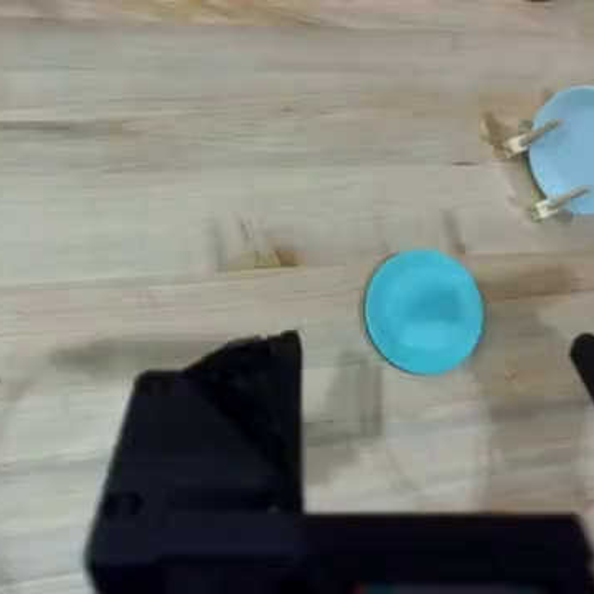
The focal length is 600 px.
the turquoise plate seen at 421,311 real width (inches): 2.7
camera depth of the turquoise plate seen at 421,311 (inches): 12.9
